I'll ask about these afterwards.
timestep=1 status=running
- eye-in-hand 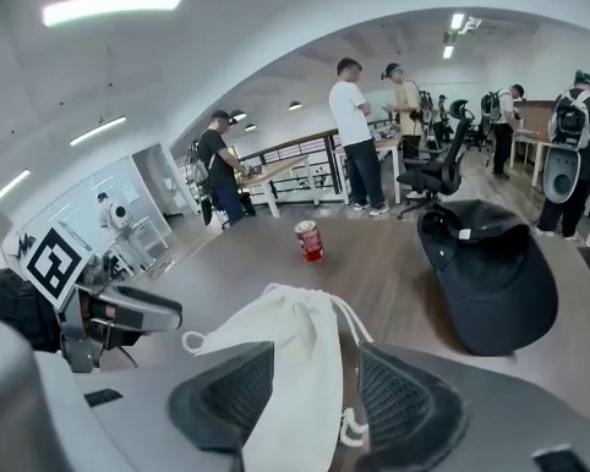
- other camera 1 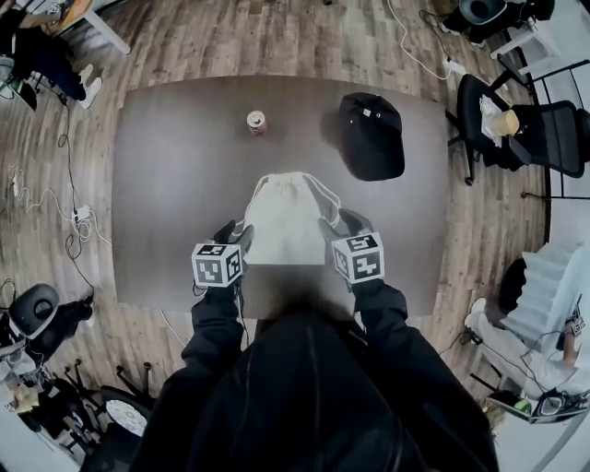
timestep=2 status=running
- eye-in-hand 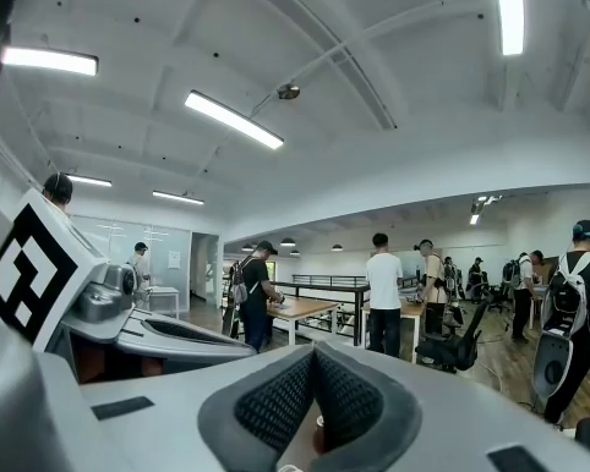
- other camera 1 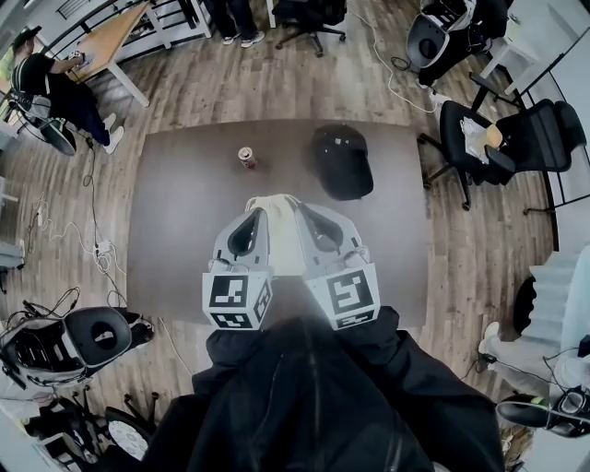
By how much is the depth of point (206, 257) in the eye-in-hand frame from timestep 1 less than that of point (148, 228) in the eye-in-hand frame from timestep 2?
352.3 centimeters.
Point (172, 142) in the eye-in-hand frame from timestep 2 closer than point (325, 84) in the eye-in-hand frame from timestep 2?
No.
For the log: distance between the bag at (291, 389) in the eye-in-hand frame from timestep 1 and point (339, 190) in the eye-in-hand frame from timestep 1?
264.8 centimeters.
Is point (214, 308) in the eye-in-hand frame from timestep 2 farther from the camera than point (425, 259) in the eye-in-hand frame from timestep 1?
Yes.
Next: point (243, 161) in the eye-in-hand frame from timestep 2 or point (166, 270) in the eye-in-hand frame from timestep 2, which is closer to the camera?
Point (243, 161) in the eye-in-hand frame from timestep 2.
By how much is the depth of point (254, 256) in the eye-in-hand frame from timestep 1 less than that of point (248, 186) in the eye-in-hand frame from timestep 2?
438.2 centimeters.
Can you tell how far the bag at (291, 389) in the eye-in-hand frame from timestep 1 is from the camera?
19.6 centimeters.
